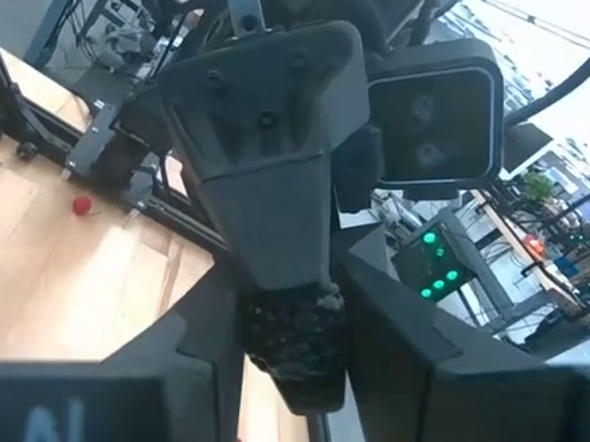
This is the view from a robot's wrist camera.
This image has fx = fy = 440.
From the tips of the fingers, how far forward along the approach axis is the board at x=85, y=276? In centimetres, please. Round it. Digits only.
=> 35
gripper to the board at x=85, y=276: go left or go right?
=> left
